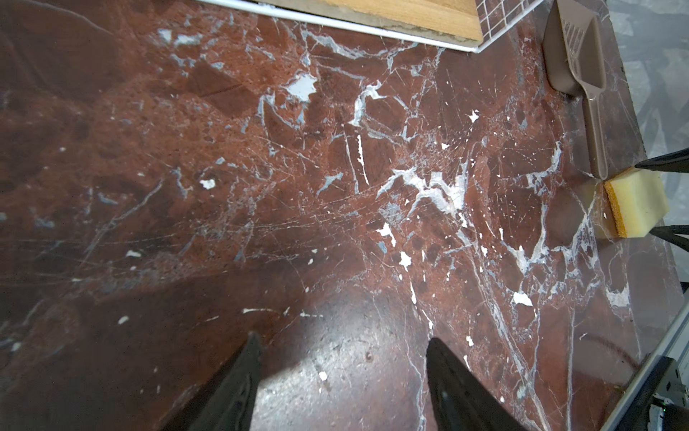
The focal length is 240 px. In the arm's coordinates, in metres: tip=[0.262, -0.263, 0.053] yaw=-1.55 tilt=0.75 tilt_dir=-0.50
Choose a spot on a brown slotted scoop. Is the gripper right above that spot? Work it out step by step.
Brown slotted scoop: pixel (565, 52)
Spot straight below the gripper: (306, 326)
Gap right in the picture ≈ 0.277 m
Gap up in the picture ≈ 0.239 m
Picture right, in the arm's axes = (cos(yaw), sin(yaw)) = (cos(-1.55), sin(-1.55)) = (0.021, -1.000)
Picture up, in the arm's axes = (-sin(yaw), cos(yaw)) = (1.000, 0.021)
Move = gap right · picture right + gap up · picture up = 0.277 · (0.021, -1.000) + 0.239 · (1.000, 0.021) = (0.245, -0.272) m
New position = tip + move = (0.262, -0.263) + (0.245, -0.272) = (0.507, -0.535) m
Distance to move = √(0.245² + (-0.272)²) = 0.366 m
Lined up (within 0.02 m)? 0.366 ≥ 0.02, so no
